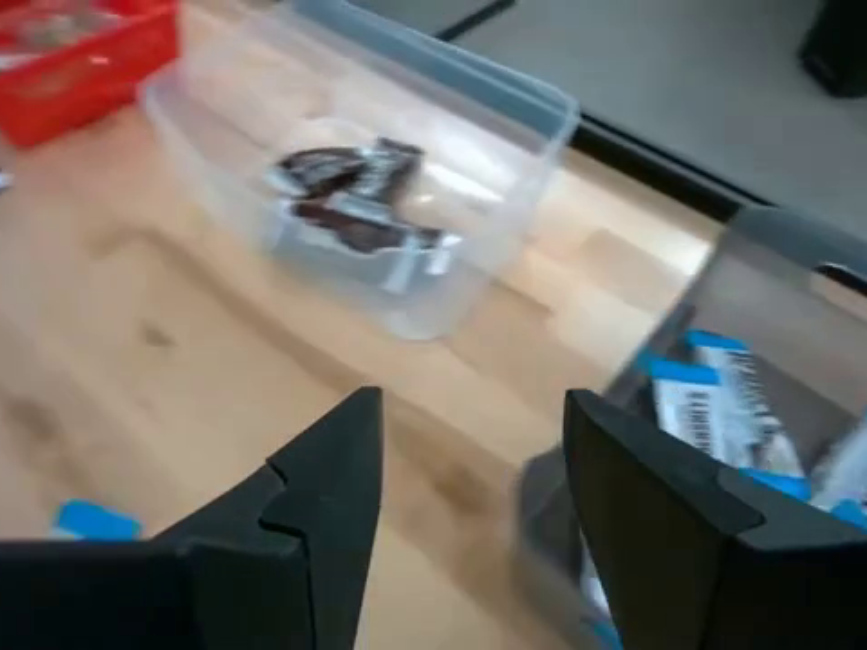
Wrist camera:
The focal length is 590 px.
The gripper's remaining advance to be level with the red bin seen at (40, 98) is 11.7 inches.
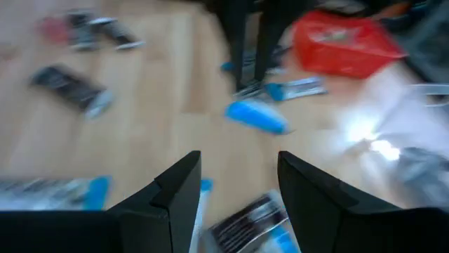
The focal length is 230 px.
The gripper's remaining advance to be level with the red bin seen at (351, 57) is 10.3 inches.
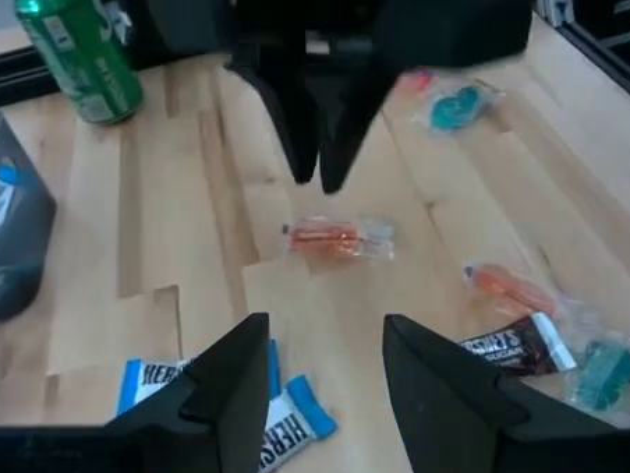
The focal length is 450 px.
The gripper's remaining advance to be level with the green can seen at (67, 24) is 11.1 inches.
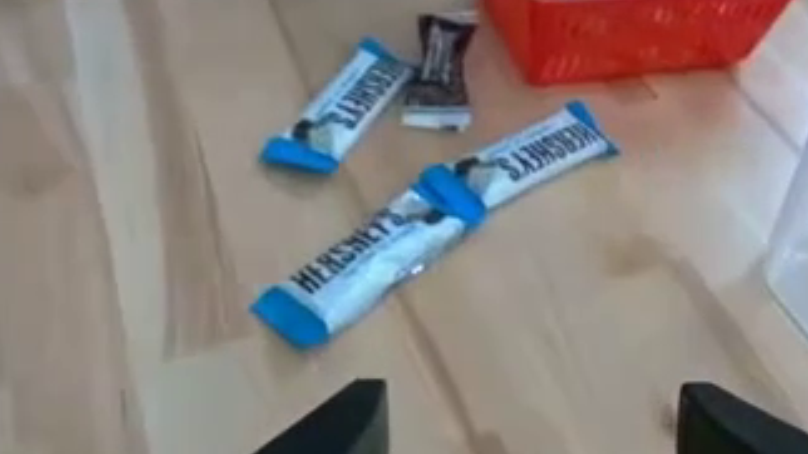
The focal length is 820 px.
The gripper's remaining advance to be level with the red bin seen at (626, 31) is 12.1 inches.
